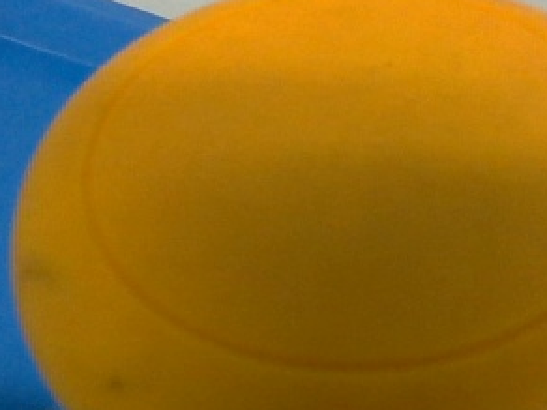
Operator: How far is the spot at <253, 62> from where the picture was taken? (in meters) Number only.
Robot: 0.072
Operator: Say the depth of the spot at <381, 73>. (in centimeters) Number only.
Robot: 7.0
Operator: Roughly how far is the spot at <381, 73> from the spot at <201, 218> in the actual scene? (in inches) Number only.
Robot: 0.9
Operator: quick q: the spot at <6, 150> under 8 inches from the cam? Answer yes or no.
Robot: no
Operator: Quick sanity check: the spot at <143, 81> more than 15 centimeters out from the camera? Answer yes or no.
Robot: no
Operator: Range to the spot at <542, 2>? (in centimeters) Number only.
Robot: 55.5
